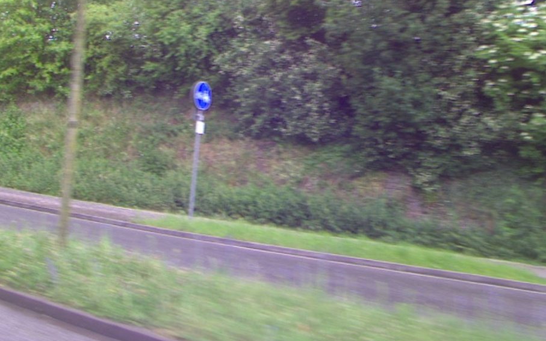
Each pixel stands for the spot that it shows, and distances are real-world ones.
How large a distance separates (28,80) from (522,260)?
18.9 m

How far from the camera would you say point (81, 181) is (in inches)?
699

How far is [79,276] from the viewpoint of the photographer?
6.74 metres

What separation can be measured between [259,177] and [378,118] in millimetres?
3920

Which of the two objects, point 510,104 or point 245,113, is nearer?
point 510,104

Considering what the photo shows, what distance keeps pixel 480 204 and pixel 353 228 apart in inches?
120

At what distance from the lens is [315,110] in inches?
629

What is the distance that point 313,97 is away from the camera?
53.3 ft

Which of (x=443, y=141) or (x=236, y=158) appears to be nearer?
(x=443, y=141)

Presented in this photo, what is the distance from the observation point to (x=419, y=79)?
1426 centimetres

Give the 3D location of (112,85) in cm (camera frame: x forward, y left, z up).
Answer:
(2067, 563, 286)

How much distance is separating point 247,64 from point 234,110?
4.84 ft

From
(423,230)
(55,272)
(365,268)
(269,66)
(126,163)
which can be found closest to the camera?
(55,272)

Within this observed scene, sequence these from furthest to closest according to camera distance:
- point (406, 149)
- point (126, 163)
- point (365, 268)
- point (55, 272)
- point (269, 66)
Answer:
1. point (126, 163)
2. point (269, 66)
3. point (406, 149)
4. point (365, 268)
5. point (55, 272)

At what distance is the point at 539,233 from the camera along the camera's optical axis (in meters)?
13.2

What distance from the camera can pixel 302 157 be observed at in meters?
16.8

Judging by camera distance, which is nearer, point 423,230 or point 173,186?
point 423,230

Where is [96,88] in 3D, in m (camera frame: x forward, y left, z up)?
(20.98, 6.30, 2.80)

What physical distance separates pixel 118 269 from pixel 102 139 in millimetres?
13449

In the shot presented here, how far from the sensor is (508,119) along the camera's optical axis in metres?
14.0

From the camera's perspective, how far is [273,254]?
10694 millimetres

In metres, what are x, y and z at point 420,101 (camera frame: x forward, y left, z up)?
(14.47, -3.51, 1.58)

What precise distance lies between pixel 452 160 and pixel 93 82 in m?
13.2
